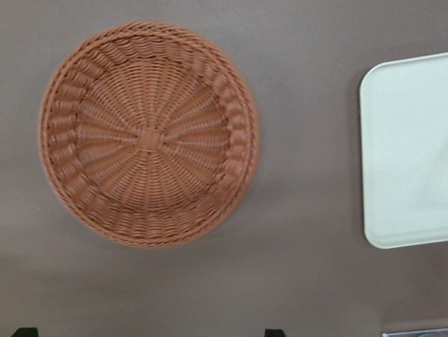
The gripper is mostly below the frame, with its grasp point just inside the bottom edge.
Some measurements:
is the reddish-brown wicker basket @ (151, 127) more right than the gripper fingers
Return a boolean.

False

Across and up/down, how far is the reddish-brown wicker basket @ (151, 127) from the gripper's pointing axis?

It's 3.1 cm left and 10.6 cm up.

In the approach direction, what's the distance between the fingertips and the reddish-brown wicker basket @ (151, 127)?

That'd be 40.1 cm.

